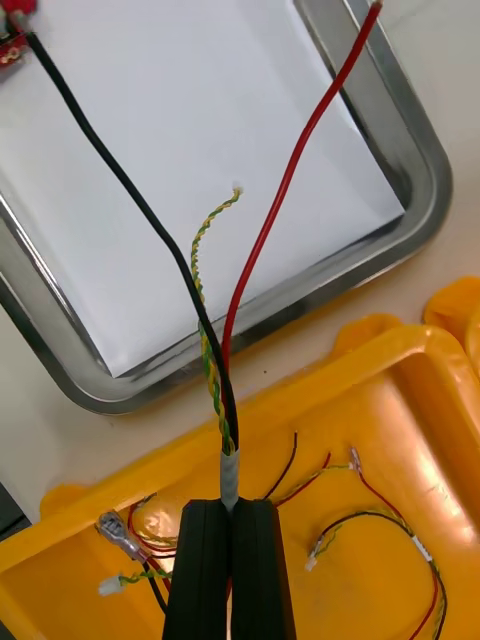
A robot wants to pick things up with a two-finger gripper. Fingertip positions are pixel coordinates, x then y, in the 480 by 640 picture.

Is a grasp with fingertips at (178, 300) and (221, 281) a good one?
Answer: Yes

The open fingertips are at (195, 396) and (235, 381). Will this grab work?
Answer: No

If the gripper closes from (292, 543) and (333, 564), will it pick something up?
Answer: Yes

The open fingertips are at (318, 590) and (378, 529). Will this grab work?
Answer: No

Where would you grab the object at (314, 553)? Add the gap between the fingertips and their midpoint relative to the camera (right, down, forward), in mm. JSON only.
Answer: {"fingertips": [[281, 561], [357, 532]], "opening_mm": 60, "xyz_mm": [64, 166, 285]}

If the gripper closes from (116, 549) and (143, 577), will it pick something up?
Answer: Yes

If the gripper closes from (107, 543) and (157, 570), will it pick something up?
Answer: Yes

